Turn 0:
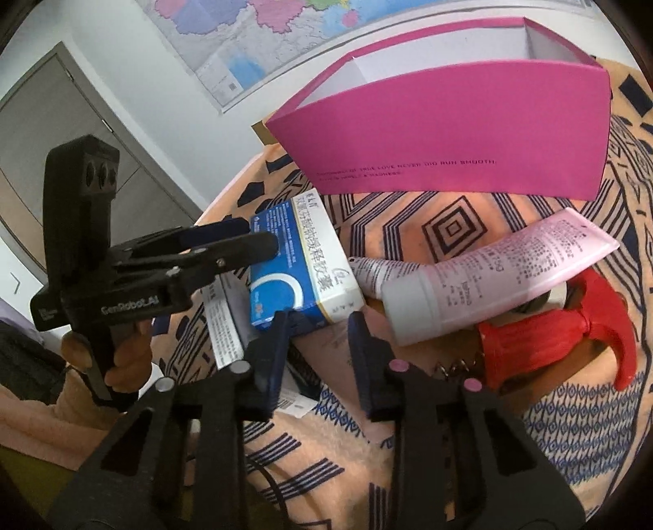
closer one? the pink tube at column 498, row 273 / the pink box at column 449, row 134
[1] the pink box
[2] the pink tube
2
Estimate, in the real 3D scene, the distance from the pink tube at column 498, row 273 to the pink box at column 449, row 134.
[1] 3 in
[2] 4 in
2
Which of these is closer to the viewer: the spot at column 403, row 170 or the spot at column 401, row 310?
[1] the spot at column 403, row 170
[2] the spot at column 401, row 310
2
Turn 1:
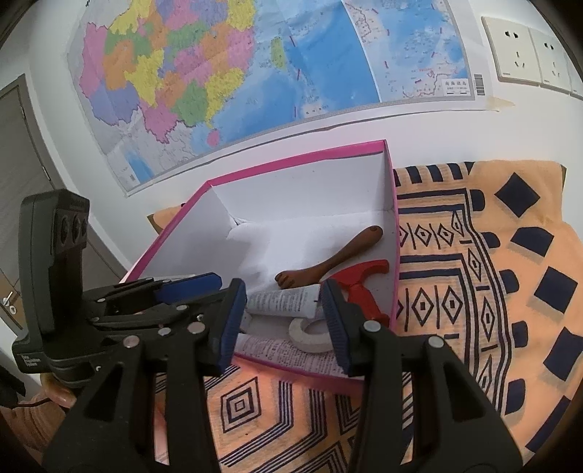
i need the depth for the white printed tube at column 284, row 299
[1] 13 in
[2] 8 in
2
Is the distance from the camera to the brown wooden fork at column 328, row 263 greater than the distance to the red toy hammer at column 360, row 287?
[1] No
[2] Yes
2
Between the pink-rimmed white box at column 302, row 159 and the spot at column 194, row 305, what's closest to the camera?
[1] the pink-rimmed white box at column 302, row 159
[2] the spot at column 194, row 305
2
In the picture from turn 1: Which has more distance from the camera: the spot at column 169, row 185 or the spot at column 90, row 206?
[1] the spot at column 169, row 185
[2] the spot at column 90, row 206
2
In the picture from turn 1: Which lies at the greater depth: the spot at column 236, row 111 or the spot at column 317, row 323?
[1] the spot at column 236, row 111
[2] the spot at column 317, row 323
1
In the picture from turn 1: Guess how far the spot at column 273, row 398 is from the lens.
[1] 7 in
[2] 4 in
1
